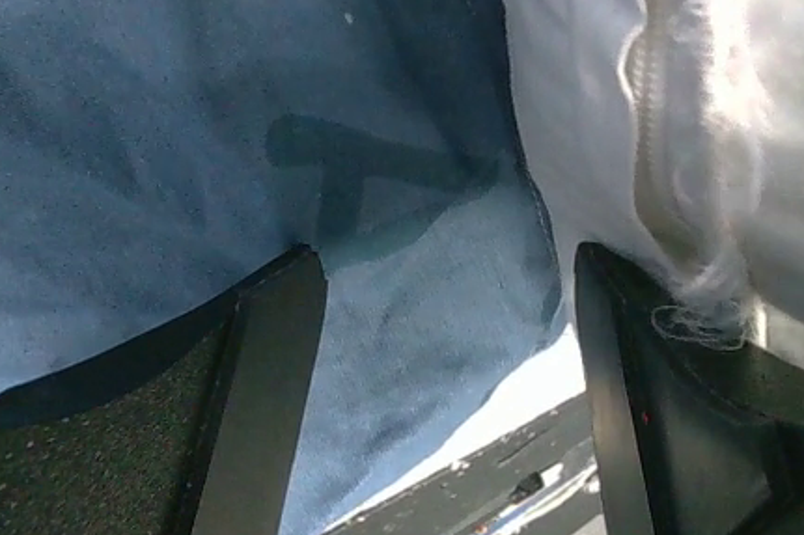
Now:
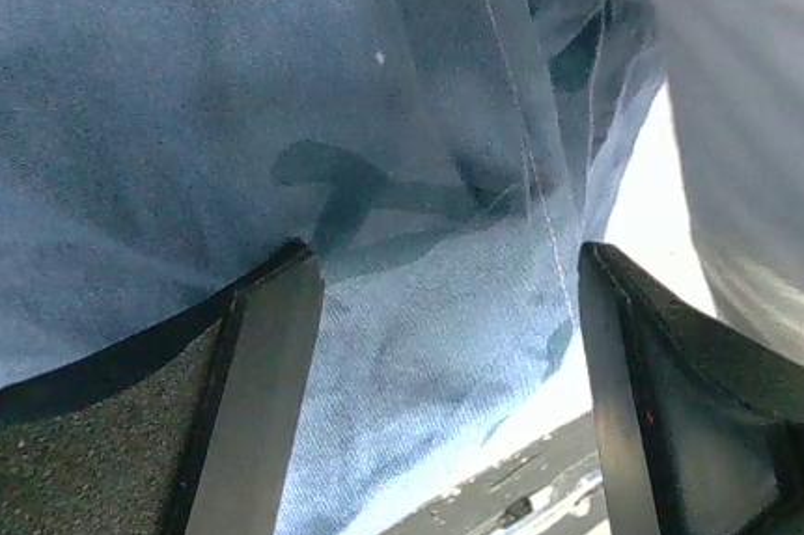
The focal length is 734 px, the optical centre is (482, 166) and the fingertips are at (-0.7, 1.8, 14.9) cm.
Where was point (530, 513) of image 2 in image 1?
[541, 489]
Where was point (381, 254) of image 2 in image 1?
[381, 236]
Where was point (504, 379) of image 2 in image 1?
[502, 345]
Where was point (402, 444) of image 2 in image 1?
[405, 409]
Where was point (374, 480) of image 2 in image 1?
[379, 442]
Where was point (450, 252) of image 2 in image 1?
[446, 224]
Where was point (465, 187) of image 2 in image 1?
[454, 155]
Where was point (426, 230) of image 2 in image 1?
[421, 206]
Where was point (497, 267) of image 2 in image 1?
[490, 236]
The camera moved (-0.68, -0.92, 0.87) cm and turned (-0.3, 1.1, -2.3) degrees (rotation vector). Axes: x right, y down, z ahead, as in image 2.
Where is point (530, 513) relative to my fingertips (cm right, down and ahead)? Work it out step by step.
Same point in image 1: (541, 489)
Lens distortion: small
Without the rotation = (541, 489) rotated by (0.3, -1.1, 2.3) degrees = (514, 486)
Disparity in y = 486 − 513 = -27 px
Pixels from centre = 486 − 166 = 320 px
Depth = (focal length × move down − pixels from centre × move ahead) ÷ disparity = (734 × (-0.92) − 320 × 0.87) ÷ (-27) = (-675.28 − 278.4) ÷ (-27) = -953.68 ÷ (-27) = 35.3 cm
Right of the camera = (x − centre x) × depth ÷ focal length = (530 − 482) × 35.3 ÷ 734 = 2.3 cm
Down from the camera = (y − centre y) × depth ÷ focal length = (513 − 166) × 35.3 ÷ 734 = 16.7 cm
Offset = (right, down, depth) − fingertips = (2.3, 16.7, 35.3) − (-0.7, 1.8, 14.9) = (3.0, 14.9, 20.4) cm
Between the fingers? no
